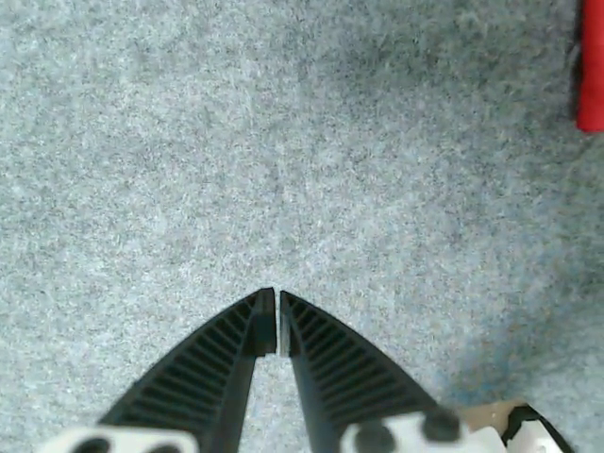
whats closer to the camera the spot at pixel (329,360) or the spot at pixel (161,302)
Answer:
The closer one is the spot at pixel (329,360).
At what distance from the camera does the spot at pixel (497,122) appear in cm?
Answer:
20.3 centimetres or so.
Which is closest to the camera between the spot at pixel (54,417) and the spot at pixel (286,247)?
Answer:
Pretty sure it's the spot at pixel (286,247).
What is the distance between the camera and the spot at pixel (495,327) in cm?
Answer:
Roughly 23.5 centimetres from the viewpoint.
